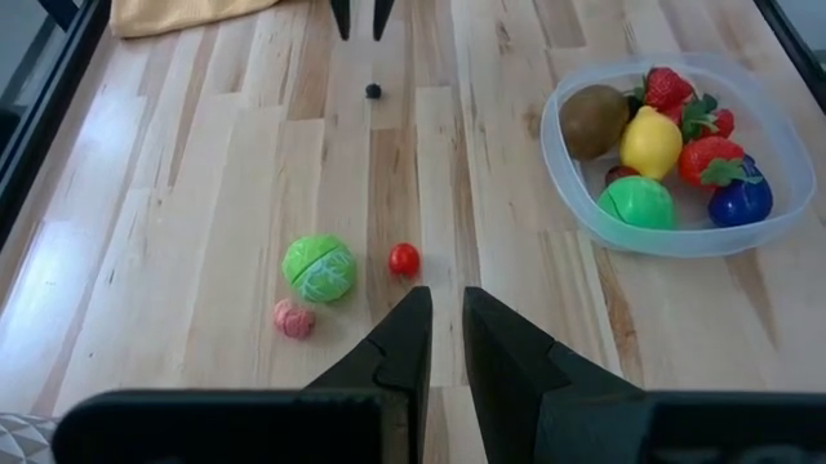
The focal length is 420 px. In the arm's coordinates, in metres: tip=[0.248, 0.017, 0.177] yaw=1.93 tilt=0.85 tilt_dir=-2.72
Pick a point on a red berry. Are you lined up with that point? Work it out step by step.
Red berry: pixel (403, 259)
Where the gripper would land, going straight down: (456, 401)
Error right in the picture ≈ -0.033 m
Error up in the picture ≈ 0.095 m
Picture right, in the arm's axes = (cos(yaw), sin(yaw)) = (cos(1.93), sin(1.93)) = (-0.352, 0.936)
Picture up, in the arm's axes = (-sin(yaw), cos(yaw)) = (-0.936, -0.352)
Move = error right × picture right + error up × picture up = -0.033 × (-0.352, 0.936) + 0.095 × (-0.936, -0.352) = (-0.077, -0.064) m
Goal = tip + move = (0.248, 0.017) + (-0.077, -0.064) = (0.171, -0.047) m
Length of the move = √((-0.077)² + (-0.064)²) = 0.100 m
Lined up (within 0.02 m)? 0.100 ≥ 0.02, so no
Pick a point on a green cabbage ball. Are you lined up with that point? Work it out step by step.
Green cabbage ball: pixel (319, 270)
Where the gripper would land, going straight down: (456, 401)
Error right in the picture ≈ -0.087 m
Error up in the picture ≈ 0.079 m
Picture right, in the arm's axes = (cos(yaw), sin(yaw)) = (cos(1.93), sin(1.93)) = (-0.352, 0.936)
Picture up, in the arm's axes = (-sin(yaw), cos(yaw)) = (-0.936, -0.352)
Move = error right × picture right + error up × picture up = -0.087 × (-0.352, 0.936) + 0.079 × (-0.936, -0.352) = (-0.043, -0.109) m
Goal = tip + move = (0.248, 0.017) + (-0.043, -0.109) = (0.205, -0.092) m
Length of the move = √((-0.043)² + (-0.109)²) = 0.117 m
Lined up (within 0.02 m)? 0.117 ≥ 0.02, so no
